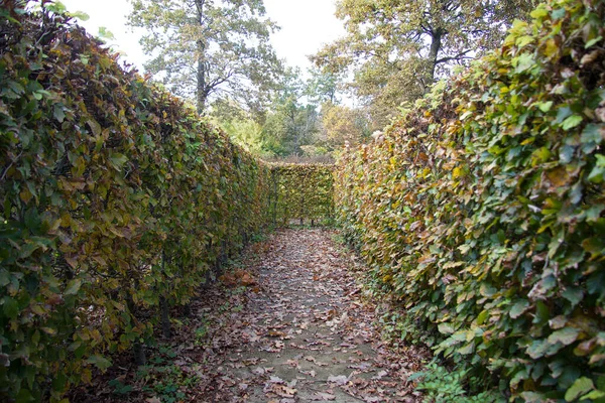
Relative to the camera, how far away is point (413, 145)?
4.46 metres

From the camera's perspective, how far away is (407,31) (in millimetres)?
18312

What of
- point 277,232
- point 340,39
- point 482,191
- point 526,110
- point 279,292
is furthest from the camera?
point 340,39

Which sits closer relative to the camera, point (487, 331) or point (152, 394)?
point (487, 331)

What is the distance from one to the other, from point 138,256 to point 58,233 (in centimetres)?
114

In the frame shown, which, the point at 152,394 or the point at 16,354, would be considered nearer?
the point at 16,354

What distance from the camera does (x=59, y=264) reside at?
7.80 ft

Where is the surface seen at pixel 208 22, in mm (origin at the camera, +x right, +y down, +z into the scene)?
(-5381, -10215, 22000)

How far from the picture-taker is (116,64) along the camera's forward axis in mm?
3035

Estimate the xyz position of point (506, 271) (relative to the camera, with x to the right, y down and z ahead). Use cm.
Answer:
(124, 43, 235)

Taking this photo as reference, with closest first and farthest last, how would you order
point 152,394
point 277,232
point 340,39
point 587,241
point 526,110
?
point 587,241 < point 526,110 < point 152,394 < point 277,232 < point 340,39

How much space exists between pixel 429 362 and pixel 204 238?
10.5 feet

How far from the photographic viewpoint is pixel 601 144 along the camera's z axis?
1.70 metres

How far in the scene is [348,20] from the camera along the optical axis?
2072 cm

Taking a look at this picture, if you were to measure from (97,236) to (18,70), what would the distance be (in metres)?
1.12

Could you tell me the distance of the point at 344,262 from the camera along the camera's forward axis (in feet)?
28.0

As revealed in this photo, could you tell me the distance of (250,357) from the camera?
164 inches

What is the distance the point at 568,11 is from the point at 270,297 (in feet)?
17.6

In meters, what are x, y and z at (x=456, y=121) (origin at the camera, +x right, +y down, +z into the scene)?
(1.28, -0.67, 3.22)

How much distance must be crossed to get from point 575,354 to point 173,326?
13.5ft

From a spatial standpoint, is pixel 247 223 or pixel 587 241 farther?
pixel 247 223

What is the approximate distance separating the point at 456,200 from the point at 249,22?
2172cm

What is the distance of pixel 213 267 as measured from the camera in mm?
6898
